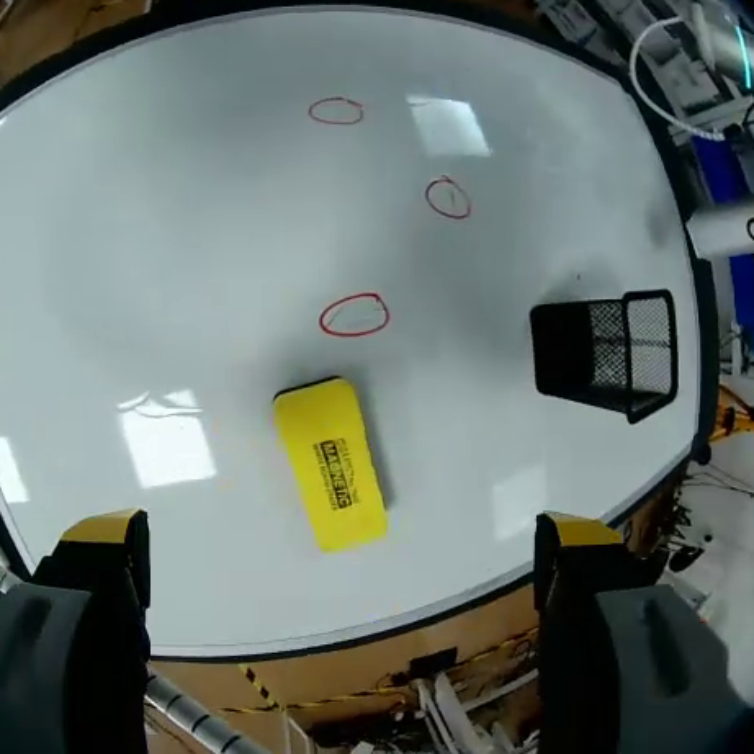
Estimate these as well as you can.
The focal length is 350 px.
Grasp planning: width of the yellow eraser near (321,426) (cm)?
~4.7 cm
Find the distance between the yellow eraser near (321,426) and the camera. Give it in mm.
~196 mm
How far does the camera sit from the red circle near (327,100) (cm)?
~20.4 cm
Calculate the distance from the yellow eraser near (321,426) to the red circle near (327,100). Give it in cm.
~23.7 cm
